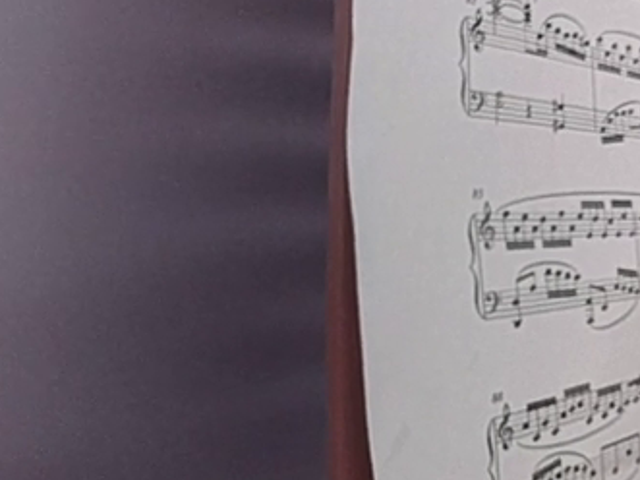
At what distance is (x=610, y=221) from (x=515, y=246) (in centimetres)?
3.5

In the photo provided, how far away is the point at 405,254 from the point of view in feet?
0.444

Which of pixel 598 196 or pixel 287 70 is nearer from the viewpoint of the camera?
pixel 598 196

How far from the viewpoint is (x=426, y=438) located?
0.134 metres

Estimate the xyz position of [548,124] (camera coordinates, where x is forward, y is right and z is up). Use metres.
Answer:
(0.154, 0.056, 0.029)

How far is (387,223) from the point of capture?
0.134 metres

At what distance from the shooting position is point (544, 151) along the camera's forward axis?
0.502 feet

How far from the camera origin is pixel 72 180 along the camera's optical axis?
1.461 ft

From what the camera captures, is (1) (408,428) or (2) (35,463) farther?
(2) (35,463)

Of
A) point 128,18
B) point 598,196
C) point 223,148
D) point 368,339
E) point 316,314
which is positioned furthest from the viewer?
point 316,314

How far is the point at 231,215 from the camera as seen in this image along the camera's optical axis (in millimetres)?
511

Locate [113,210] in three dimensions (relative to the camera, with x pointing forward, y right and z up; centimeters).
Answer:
(46.4, -15.0, 2.2)

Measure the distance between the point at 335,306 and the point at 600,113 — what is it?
0.295 feet

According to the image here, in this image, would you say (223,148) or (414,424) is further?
(223,148)

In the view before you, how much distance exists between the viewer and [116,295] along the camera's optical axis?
0.477m

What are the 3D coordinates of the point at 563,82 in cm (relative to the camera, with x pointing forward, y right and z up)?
(15.6, 6.1, 4.1)

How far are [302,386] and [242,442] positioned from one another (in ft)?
0.241

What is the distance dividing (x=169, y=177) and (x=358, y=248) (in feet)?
1.221

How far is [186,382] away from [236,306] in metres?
0.074

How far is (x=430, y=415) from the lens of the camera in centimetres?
13.5

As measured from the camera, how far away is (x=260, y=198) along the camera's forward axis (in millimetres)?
521

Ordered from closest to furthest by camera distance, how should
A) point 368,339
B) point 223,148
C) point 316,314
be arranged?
point 368,339 < point 223,148 < point 316,314
